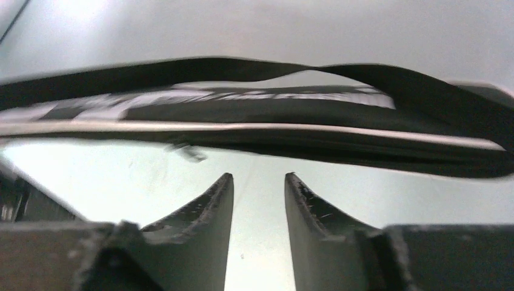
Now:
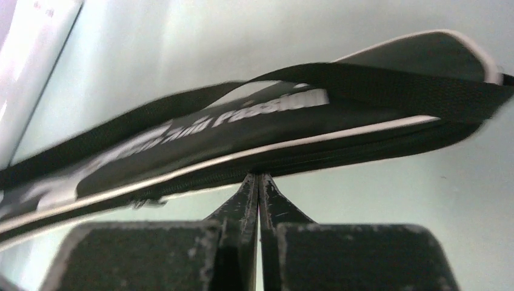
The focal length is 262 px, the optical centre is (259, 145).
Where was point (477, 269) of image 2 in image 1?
hidden
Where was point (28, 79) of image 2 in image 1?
out of view
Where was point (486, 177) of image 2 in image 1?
[464, 190]
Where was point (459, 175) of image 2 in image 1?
[445, 182]
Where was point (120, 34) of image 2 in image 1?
out of view
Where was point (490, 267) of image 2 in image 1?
hidden
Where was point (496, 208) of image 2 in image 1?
[460, 213]
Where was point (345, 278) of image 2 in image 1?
on the gripper
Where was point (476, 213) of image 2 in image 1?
[445, 212]
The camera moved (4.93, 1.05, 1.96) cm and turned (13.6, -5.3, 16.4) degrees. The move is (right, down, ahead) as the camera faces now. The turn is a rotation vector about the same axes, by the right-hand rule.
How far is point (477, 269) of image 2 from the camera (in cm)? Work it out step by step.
Match in image 1: hidden, so can't triangulate
Depth ≈ 16.0 cm
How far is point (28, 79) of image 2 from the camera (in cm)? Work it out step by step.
Match in image 1: out of view, so can't triangulate
Depth ≈ 43.8 cm
